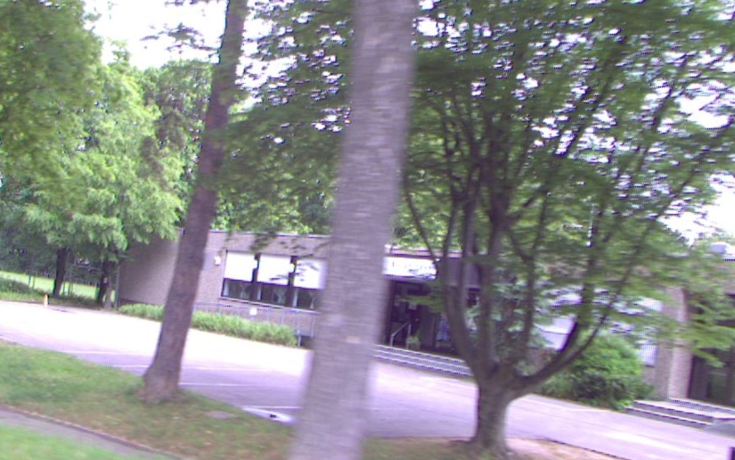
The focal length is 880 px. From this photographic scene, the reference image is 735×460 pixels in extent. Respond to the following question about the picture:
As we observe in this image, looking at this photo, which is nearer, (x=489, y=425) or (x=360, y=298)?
(x=360, y=298)

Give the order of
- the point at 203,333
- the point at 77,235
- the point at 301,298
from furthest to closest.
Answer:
the point at 77,235, the point at 301,298, the point at 203,333

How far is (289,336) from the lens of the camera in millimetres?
33378

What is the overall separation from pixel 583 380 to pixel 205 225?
1367 centimetres

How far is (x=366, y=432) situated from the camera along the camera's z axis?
18.3ft

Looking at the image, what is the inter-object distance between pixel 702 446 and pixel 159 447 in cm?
1189

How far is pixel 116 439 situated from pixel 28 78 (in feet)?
17.1

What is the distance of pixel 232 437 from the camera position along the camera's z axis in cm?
1250

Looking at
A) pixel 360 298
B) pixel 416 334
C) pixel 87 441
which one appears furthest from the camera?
pixel 416 334

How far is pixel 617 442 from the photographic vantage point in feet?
57.9

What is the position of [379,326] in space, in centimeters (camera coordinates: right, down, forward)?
(6, 60, 559)

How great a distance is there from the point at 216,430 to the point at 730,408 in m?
15.9

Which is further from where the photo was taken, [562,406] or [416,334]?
[416,334]

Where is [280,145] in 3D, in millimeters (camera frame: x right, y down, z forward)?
(-1444, -1309, 14394)

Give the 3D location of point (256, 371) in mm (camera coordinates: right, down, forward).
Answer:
(-2831, 3449, 21960)

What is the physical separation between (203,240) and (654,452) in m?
9.41

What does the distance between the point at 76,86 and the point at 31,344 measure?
1088 centimetres

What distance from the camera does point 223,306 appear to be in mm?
40046

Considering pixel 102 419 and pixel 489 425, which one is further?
pixel 489 425

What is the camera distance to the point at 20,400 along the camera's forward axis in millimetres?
13143

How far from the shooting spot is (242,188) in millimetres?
14735

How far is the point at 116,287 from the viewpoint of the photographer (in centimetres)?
4694

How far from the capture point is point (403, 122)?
5660 millimetres
